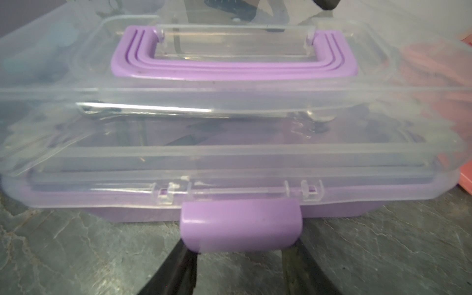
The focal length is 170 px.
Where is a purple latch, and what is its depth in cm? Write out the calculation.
Location: (209, 232)
Edges: (180, 228), (302, 223)
Size in pixels = sqrt((302 - 180)**2 + (228 - 223)**2) = 122 px
Physical size ~ 4.8 cm
Depth = focal length * physical size / size in pixels = 170 * 4.8 / 122 = 6.7 cm
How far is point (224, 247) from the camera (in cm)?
7.0
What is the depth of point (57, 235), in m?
0.148
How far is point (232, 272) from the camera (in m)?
0.133
